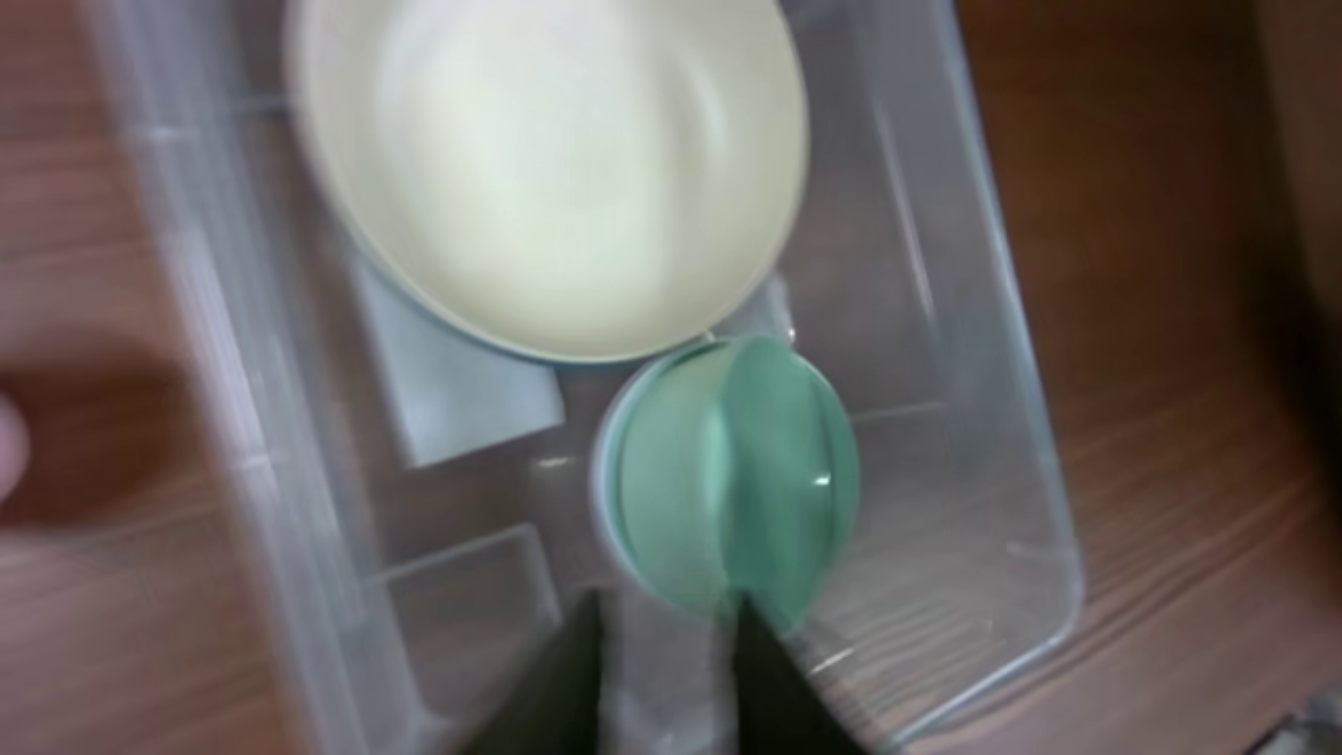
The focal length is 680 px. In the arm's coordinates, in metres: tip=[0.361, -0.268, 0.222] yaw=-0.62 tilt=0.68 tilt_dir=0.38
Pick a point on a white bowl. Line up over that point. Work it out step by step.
White bowl: pixel (554, 170)
Where the gripper would land: (464, 500)
Error right in the image ≈ 0.030 m
Error up in the image ≈ 0.148 m
Image right, in the arm's axes = (cos(yaw), sin(yaw)) = (cos(-0.62), sin(-0.62)) = (0.814, -0.581)
Image up, in the arm's axes = (-sin(yaw), cos(yaw)) = (0.581, 0.814)
Move = error right × image right + error up × image up = 0.030 × (0.814, -0.581) + 0.148 × (0.581, 0.814) = (0.110, 0.103) m
Goal = tip + move = (0.361, -0.268) + (0.110, 0.103) = (0.471, -0.165) m
Distance to move = √(0.110² + 0.103²) = 0.151 m
Lined up before moving (within 0.02 m)? 0.151 ≥ 0.02, so no
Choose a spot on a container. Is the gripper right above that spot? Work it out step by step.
Container: pixel (221, 359)
Where the gripper would land: (464, 500)
Error right in the image ≈ -0.098 m
Error up in the image ≈ 0.058 m
Image right, in the arm's axes = (cos(yaw), sin(yaw)) = (cos(-0.62), sin(-0.62)) = (0.814, -0.581)
Image up, in the arm's axes = (-sin(yaw), cos(yaw)) = (0.581, 0.814)
Move = error right × image right + error up × image up = -0.098 × (0.814, -0.581) + 0.058 × (0.581, 0.814) = (-0.046, 0.104) m
Goal = tip + move = (0.361, -0.268) + (-0.046, 0.104) = (0.315, -0.164) m
Distance to move = √((-0.046)² + 0.104²) = 0.114 m
Lined up (within 0.02 m)? 0.114 ≥ 0.02, so no
